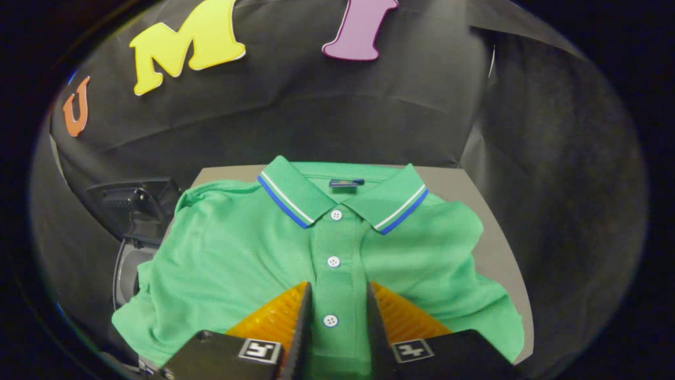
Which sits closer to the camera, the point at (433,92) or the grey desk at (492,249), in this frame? The grey desk at (492,249)
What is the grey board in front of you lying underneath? A green polo shirt
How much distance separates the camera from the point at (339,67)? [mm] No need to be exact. 454 millimetres
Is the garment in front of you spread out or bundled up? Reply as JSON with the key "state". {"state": "spread out"}
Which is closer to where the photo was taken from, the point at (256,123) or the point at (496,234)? The point at (496,234)
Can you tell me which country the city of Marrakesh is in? Marrakesh is in Morocco.
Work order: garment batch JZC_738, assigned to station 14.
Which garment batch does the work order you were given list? JZC_738
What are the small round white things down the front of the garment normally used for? Fastening the shirt
